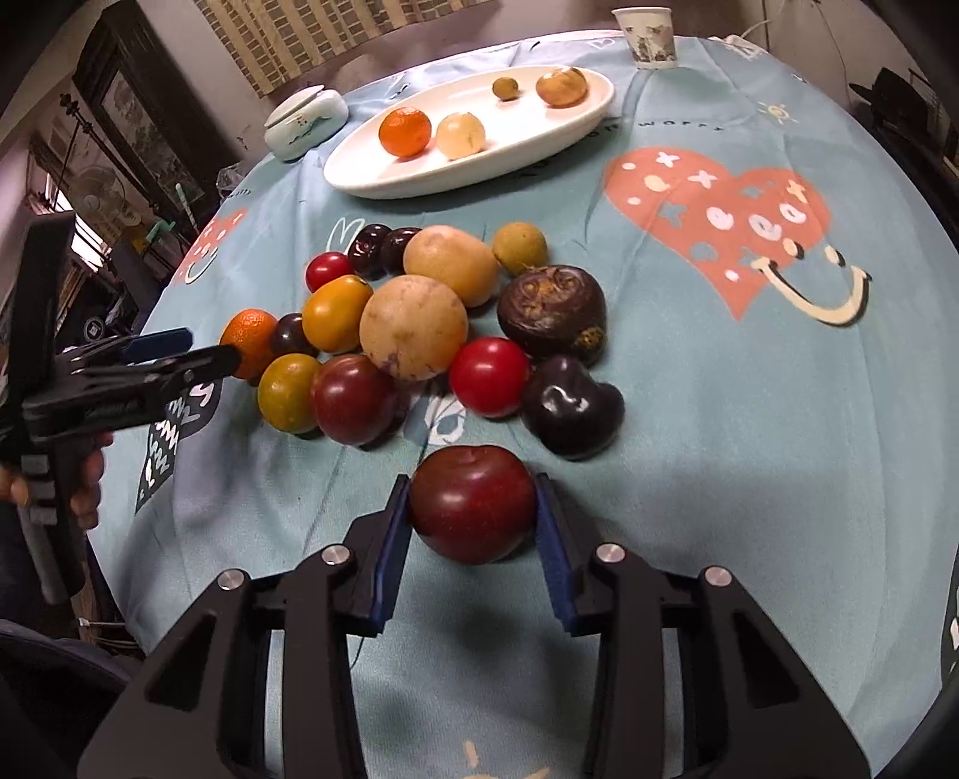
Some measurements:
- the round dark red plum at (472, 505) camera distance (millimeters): 97
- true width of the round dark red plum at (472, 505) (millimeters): 37
